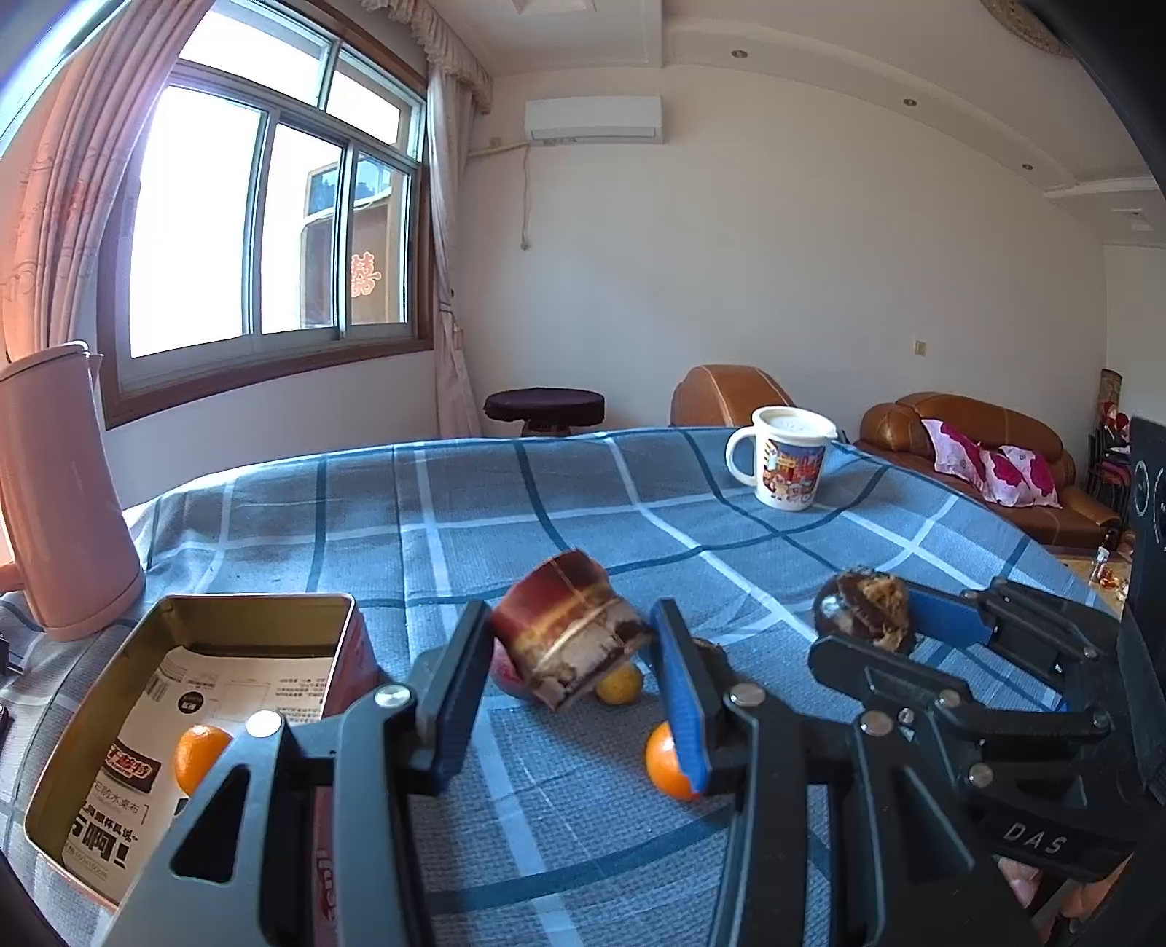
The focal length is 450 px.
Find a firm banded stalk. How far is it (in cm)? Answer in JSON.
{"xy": [565, 634], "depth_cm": 9.9}
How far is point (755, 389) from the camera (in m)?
1.399
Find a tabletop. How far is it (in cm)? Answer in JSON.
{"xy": [510, 503], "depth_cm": 42.7}
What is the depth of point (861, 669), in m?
0.102
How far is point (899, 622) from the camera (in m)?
0.111
